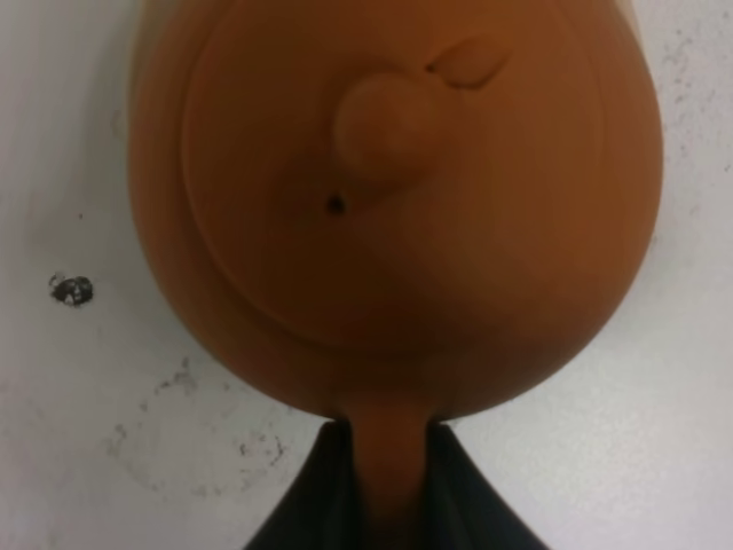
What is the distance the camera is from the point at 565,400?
164 millimetres

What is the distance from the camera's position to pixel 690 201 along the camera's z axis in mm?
157

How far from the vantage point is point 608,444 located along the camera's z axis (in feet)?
0.54

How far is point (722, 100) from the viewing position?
0.501ft

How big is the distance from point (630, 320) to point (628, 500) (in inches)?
1.69

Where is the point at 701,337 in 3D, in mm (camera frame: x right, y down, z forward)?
(77, 15, 160)

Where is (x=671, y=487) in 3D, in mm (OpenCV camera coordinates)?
(72, 51, 164)

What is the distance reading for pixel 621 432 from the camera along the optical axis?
16.4cm

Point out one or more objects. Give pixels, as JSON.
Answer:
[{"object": "teapot", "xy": [389, 205]}, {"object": "handle", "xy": [389, 453]}]

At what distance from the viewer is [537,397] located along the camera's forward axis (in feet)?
0.54

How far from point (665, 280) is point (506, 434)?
51 millimetres

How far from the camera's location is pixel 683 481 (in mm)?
164

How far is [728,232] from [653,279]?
0.062ft

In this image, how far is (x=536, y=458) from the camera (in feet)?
0.55

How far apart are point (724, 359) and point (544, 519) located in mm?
56
